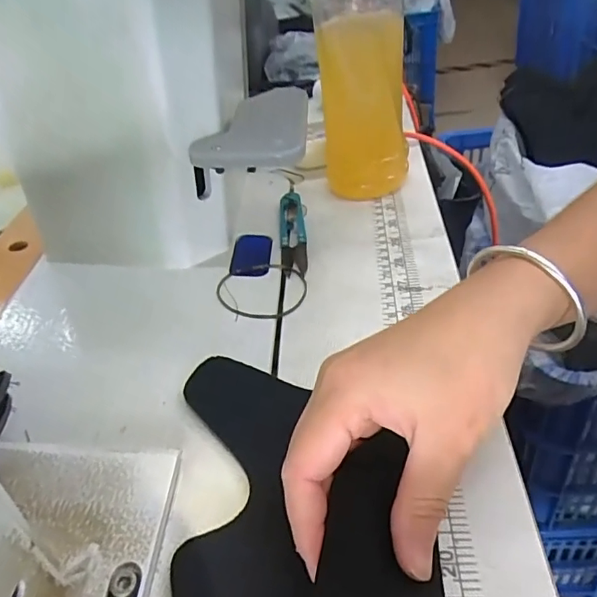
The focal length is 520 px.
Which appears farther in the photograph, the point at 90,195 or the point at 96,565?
the point at 90,195

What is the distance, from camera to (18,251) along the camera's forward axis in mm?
398

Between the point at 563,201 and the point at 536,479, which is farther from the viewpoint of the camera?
the point at 536,479

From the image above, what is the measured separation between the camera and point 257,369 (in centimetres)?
29.2

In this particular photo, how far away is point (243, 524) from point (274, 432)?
0.158ft

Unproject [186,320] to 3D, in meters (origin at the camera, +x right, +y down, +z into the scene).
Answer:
(-0.071, 0.014, 0.329)

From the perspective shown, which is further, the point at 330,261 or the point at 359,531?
the point at 330,261

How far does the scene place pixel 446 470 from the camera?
0.638 feet

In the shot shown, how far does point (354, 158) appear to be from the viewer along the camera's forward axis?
426 mm

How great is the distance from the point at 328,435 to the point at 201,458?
89 millimetres

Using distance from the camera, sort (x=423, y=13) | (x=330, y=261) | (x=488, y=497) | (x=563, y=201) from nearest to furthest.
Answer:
(x=488, y=497), (x=330, y=261), (x=563, y=201), (x=423, y=13)

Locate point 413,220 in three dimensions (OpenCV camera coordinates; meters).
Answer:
(0.088, -0.060, 0.397)

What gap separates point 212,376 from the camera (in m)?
0.287

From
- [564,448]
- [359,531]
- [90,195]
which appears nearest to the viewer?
[359,531]

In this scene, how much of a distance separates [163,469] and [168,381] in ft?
0.201

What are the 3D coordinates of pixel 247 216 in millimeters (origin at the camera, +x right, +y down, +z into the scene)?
(-41, -65, 412)

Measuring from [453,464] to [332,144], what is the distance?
29.4cm

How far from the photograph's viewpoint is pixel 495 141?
2.012 ft

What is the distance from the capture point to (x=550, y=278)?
0.219 m

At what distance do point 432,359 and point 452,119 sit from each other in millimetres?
2651

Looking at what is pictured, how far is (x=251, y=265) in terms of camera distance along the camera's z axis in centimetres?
37.6

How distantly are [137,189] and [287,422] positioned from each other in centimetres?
18.2

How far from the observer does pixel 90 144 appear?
0.317m
